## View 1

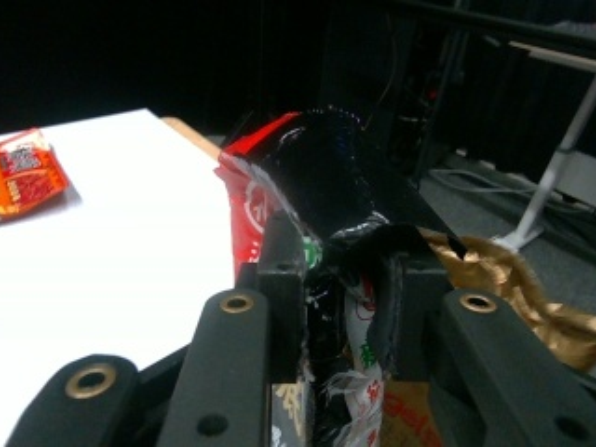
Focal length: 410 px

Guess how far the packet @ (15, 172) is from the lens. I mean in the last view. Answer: About 0.492 m.
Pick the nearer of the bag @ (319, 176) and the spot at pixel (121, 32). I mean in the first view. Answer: The bag @ (319, 176).
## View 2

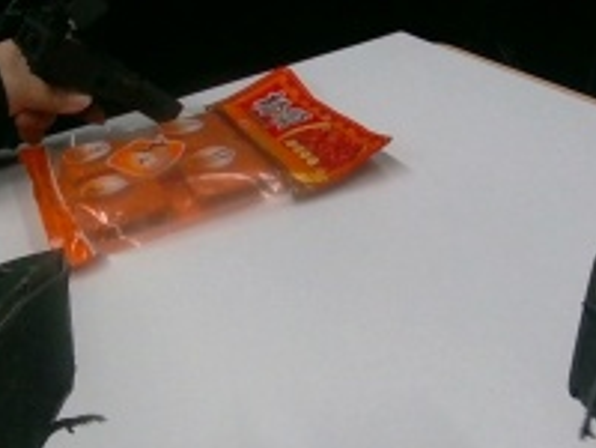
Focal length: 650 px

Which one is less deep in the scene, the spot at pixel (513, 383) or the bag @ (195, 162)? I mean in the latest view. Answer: The spot at pixel (513, 383).
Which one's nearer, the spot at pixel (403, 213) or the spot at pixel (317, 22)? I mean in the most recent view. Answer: The spot at pixel (403, 213).
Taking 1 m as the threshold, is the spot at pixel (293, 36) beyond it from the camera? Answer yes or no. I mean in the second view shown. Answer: Yes.
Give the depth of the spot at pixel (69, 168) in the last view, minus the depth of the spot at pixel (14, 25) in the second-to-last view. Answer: -0.554 m.
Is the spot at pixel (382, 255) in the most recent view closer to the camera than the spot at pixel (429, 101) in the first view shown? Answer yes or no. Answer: Yes.
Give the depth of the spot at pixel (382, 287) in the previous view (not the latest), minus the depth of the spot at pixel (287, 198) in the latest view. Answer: -0.387 m.
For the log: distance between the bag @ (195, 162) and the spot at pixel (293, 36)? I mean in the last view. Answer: About 1.042 m.
